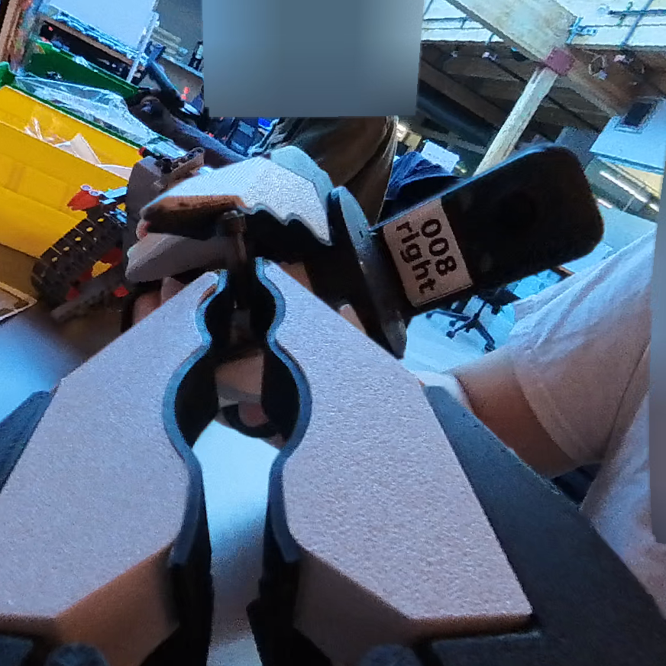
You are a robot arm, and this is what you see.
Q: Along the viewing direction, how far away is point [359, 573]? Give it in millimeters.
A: 70
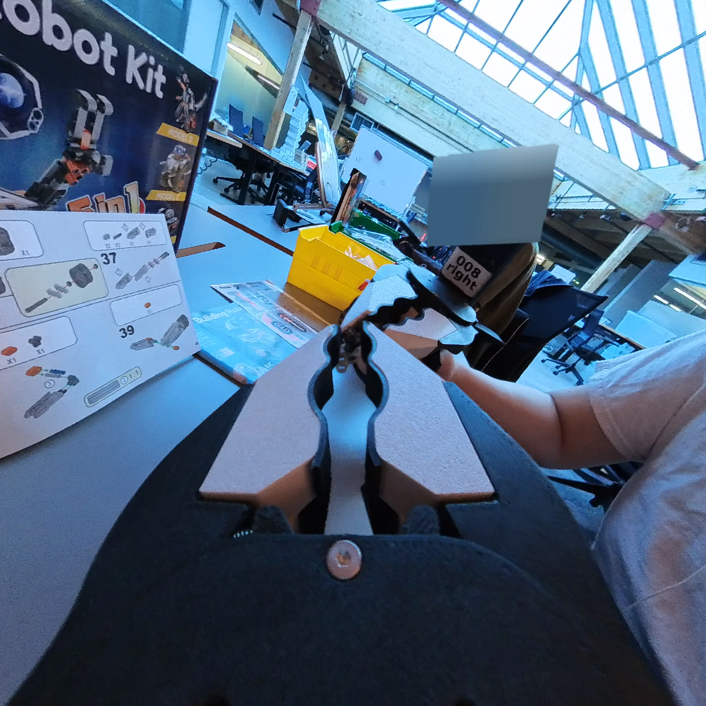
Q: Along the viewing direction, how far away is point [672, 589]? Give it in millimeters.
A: 244
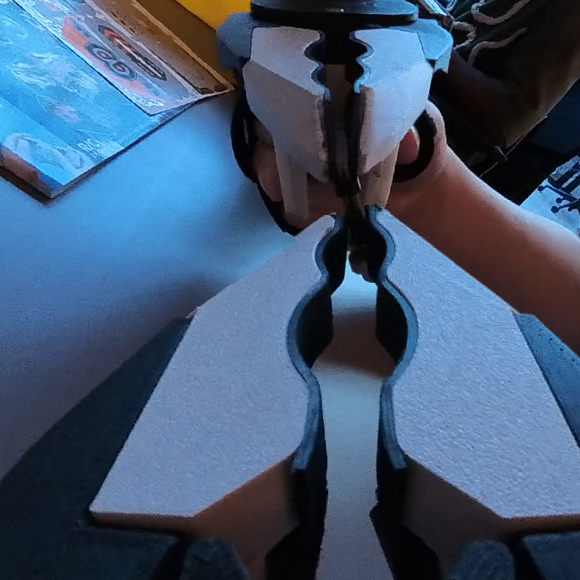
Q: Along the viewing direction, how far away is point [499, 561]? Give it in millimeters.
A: 58
